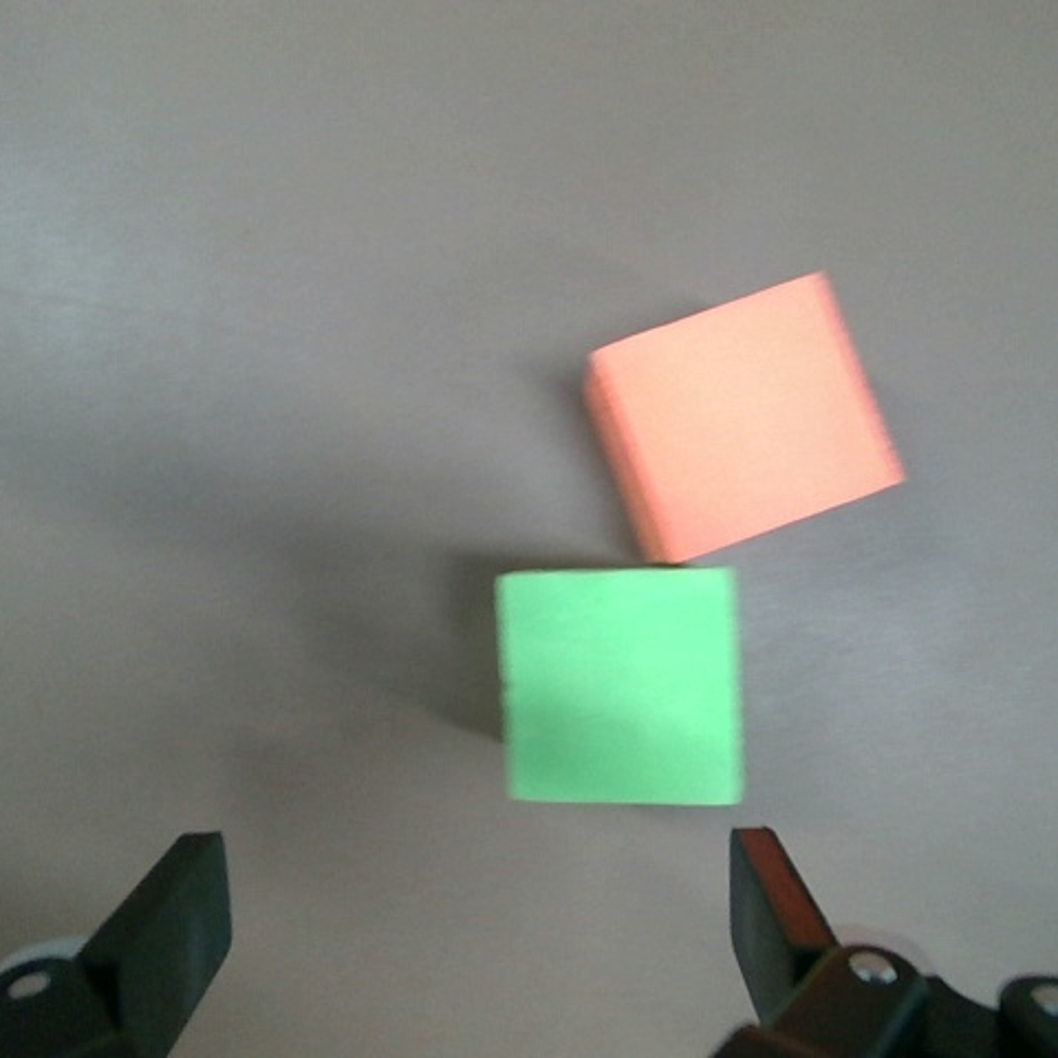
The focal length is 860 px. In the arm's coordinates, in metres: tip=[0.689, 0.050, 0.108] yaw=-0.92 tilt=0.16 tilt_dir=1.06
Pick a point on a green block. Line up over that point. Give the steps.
Green block: at (622, 682)
Spot straight below the gripper: (505, 773)
Offset right in the image ≈ 0.030 m
Offset up in the image ≈ 0.023 m
Image right, in the arm's axes = (cos(yaw), sin(yaw)) = (cos(-0.92), sin(-0.92)) = (0.606, -0.796)
Image up, in the arm's axes = (-sin(yaw), cos(yaw)) = (0.796, 0.606)
Move = offset right × image right + offset up × image up = 0.030 × (0.606, -0.796) + 0.023 × (0.796, 0.606) = (0.036, -0.010) m
New position = tip + move = (0.689, 0.050) + (0.036, -0.010) = (0.725, 0.040) m
Length of the move = √(0.036² + (-0.010)²) = 0.037 m
Lined up before the move (within 0.02 m)? 0.037 ≥ 0.02, so no
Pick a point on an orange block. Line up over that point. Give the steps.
Orange block: at (735, 413)
Spot straight below the gripper: (505, 773)
Offset right in the image ≈ 0.059 m
Offset up in the image ≈ 0.091 m
Image right, in the arm's axes = (cos(yaw), sin(yaw)) = (cos(-0.92), sin(-0.92)) = (0.606, -0.796)
Image up, in the arm's axes = (-sin(yaw), cos(yaw)) = (0.796, 0.606)
Move = offset right × image right + offset up × image up = 0.059 × (0.606, -0.796) + 0.091 × (0.796, 0.606) = (0.108, 0.008) m
New position = tip + move = (0.689, 0.050) + (0.108, 0.008) = (0.797, 0.058) m
Length of the move = √(0.108² + 0.008²) = 0.108 m
Lined up before the move (within 0.02 m)? 0.108 ≥ 0.02, so no
